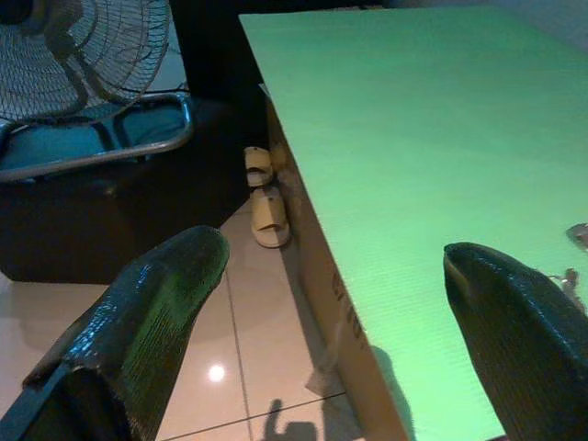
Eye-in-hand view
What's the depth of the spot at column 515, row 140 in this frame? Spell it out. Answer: Fifteen inches
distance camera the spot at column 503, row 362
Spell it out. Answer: Three inches
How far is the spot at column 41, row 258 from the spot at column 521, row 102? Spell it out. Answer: Thirty-eight inches
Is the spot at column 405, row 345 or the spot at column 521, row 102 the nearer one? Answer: The spot at column 405, row 345
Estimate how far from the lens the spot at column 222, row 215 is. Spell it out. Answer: Forty inches
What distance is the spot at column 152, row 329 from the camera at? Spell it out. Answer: Three inches
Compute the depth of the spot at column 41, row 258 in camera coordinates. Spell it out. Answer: Thirty-three inches
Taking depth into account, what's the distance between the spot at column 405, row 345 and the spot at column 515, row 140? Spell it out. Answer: Eleven inches
